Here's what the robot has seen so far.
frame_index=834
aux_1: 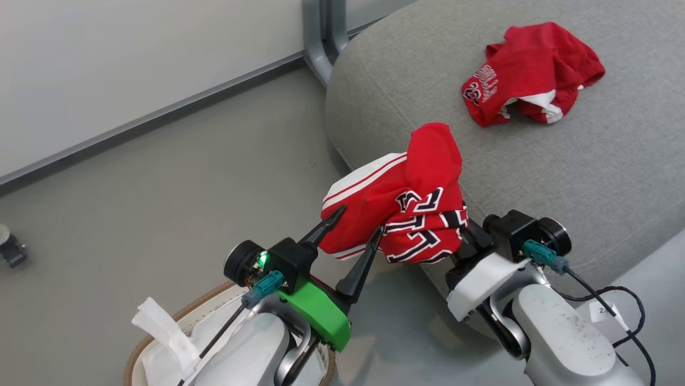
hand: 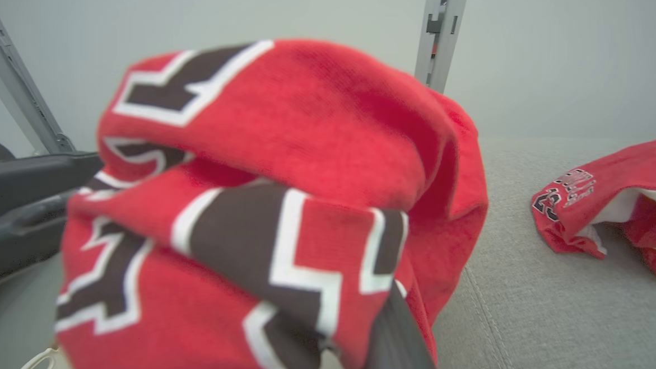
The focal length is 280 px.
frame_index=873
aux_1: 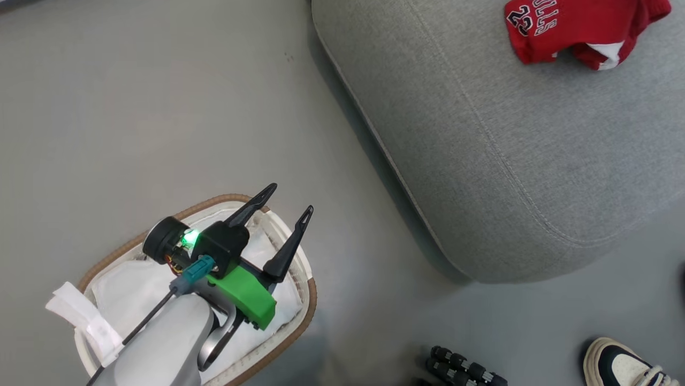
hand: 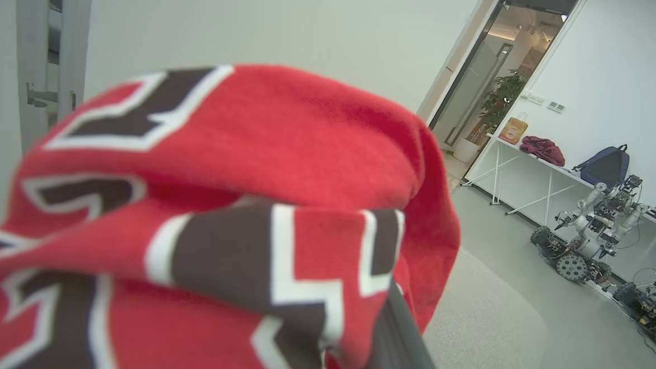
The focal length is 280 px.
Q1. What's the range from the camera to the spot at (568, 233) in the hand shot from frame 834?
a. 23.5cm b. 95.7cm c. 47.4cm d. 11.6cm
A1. a

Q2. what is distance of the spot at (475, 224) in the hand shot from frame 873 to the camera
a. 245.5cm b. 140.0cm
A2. a

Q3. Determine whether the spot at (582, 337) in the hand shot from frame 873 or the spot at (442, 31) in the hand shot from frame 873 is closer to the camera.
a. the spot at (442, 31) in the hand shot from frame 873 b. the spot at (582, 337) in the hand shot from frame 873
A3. a

